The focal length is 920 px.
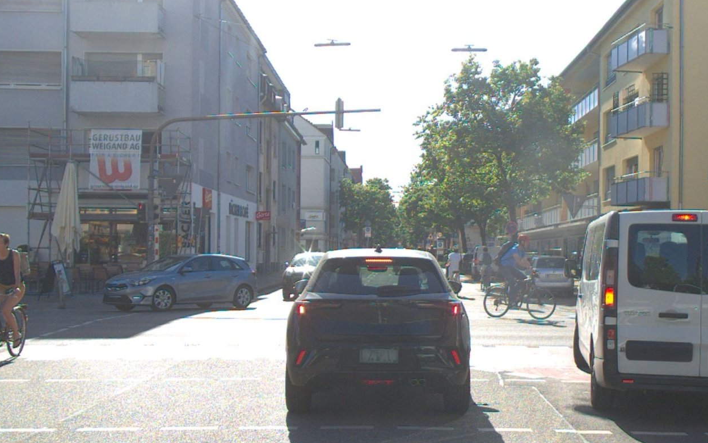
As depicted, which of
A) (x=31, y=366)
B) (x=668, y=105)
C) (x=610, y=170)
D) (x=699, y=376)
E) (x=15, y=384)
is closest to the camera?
(x=699, y=376)

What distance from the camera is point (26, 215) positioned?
3610cm

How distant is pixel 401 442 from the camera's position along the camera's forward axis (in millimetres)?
7500

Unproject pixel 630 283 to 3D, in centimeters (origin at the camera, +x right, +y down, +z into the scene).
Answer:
(259, 55, 844)

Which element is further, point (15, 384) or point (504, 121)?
point (504, 121)

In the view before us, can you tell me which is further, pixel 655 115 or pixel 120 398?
pixel 655 115

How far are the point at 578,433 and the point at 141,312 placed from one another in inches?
656

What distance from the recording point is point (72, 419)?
8742mm

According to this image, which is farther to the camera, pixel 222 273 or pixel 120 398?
pixel 222 273

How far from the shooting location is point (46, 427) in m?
8.25

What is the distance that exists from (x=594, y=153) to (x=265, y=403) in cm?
4202

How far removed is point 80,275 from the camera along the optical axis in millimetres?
29710

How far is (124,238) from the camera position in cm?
4033

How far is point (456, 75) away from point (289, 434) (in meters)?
39.7

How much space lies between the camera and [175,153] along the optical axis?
117 ft

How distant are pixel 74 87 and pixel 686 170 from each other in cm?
2330

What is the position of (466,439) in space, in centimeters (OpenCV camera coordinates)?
(99, 182, 793)

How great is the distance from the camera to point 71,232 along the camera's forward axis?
31.1m

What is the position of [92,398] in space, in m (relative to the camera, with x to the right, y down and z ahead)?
(-2.77, 1.79, 9.88)

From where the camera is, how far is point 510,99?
48.4 m

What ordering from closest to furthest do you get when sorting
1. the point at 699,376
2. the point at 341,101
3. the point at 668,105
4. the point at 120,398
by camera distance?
the point at 699,376 < the point at 120,398 < the point at 341,101 < the point at 668,105

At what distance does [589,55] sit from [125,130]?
27.0 meters

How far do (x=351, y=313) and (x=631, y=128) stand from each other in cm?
3105
